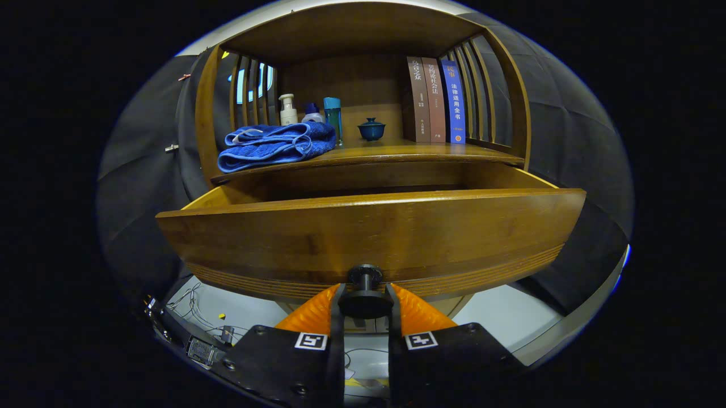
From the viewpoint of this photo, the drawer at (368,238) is 13 cm away.
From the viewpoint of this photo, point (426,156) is 22 cm away.
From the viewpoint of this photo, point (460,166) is 38 cm away.
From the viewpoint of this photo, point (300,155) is 23 cm away.
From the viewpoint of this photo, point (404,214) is 12 cm away.
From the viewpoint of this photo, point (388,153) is 23 cm away.
